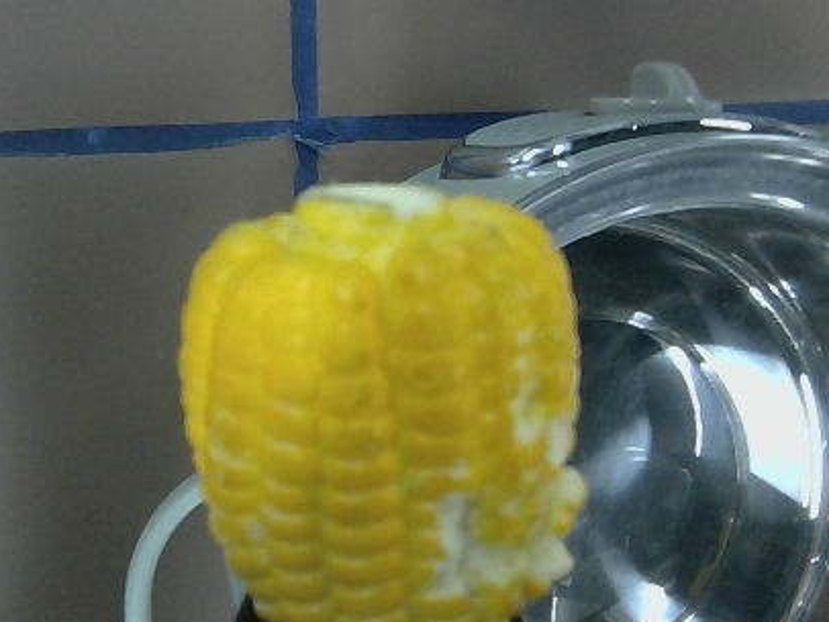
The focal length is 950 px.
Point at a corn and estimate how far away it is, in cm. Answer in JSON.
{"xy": [378, 335], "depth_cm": 10.8}
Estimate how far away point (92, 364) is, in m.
0.348
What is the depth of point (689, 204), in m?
0.249
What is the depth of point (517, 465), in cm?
11.4
